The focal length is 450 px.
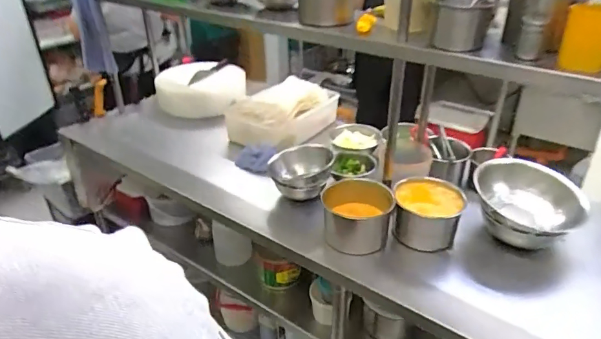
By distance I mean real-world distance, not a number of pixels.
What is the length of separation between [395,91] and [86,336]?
3.936 ft

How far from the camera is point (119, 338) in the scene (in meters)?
0.186

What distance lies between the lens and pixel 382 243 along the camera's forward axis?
1.149 meters

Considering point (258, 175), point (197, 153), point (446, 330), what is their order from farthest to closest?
point (197, 153), point (258, 175), point (446, 330)

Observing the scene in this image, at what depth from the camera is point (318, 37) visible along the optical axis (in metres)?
1.110

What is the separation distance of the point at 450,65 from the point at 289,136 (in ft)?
2.524

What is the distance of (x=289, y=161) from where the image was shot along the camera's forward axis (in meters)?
1.398

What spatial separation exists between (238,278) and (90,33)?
1120mm

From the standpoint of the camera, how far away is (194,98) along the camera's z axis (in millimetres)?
1891

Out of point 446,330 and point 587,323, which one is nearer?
point 446,330

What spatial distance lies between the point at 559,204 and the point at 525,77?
1.335 feet

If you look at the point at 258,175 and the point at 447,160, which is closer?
the point at 447,160

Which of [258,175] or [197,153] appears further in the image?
[197,153]

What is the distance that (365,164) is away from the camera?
1412 millimetres

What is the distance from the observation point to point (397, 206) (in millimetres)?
1109

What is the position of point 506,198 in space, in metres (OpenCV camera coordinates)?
(0.548, 0.078, 1.201)

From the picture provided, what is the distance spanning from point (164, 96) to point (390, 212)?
127.3 centimetres

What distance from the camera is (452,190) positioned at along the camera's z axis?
118.1cm

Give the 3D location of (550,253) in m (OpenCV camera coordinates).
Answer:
(0.600, 0.201, 1.083)

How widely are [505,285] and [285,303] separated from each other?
0.720 metres

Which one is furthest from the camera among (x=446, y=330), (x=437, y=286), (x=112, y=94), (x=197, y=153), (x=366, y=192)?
(x=112, y=94)

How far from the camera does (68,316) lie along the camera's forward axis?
0.580ft

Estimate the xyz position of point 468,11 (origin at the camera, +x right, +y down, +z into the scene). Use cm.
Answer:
(33.5, -31.3, 89.7)
